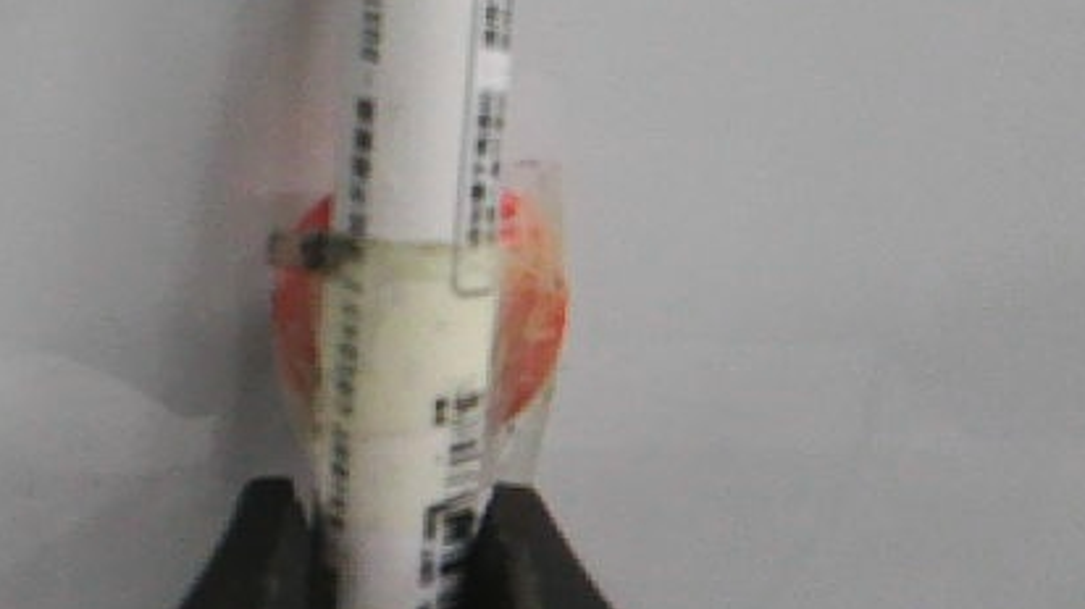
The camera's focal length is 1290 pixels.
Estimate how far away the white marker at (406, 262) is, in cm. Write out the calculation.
Actual size ≈ 1.2 cm
Edge pixels: (347, 259), (494, 268)
Apparent size = √((494 − 347)² + (268 − 259)²) = 147 px
Distance = focal length × actual size ÷ apparent size = 1290 × 1.2 ÷ 147 = 10.5 cm
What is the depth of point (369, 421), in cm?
10.2
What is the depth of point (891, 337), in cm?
16.3
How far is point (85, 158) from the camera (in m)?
0.13
